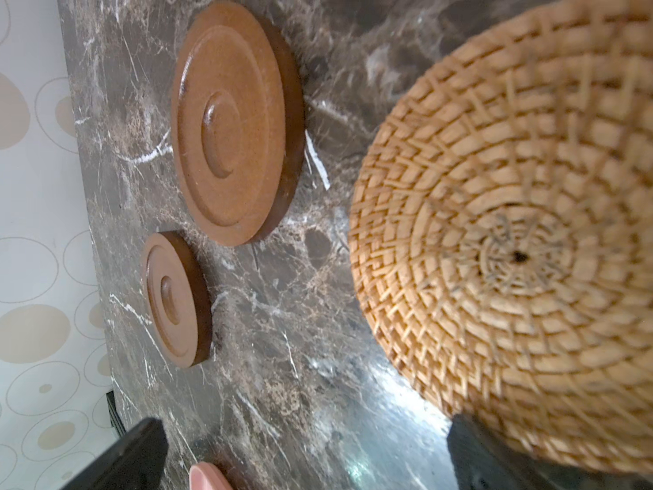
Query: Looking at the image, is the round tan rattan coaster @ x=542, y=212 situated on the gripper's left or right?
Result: right
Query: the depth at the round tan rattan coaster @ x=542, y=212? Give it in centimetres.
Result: 7.3 cm
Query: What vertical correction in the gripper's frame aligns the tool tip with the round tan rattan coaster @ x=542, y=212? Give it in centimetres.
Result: up: 6.5 cm
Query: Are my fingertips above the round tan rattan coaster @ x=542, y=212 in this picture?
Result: no
